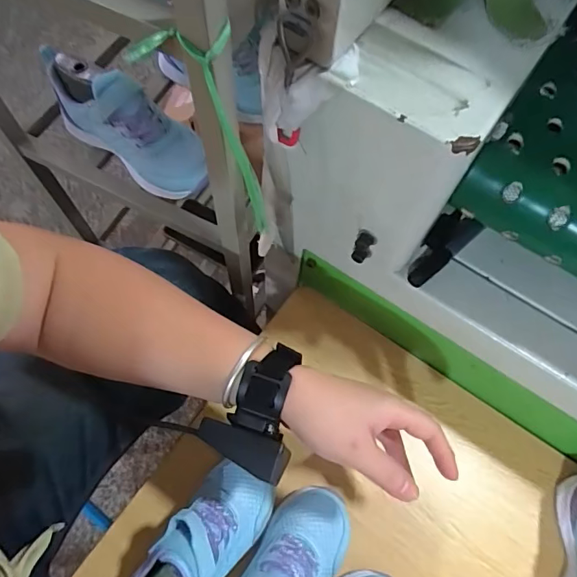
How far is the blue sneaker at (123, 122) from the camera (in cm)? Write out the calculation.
Opposite edges: (39, 51), (207, 178)
Physical size across the view ≈ 21.1 cm
Size in pixels = sqrt((207 - 39)^2 + (178 - 51)^2) = 211 px
Focal length ≈ 470 px
Distance from the camera = focal length * physical size / size in pixels = 470 * 21.1 / 211 = 47.0 cm
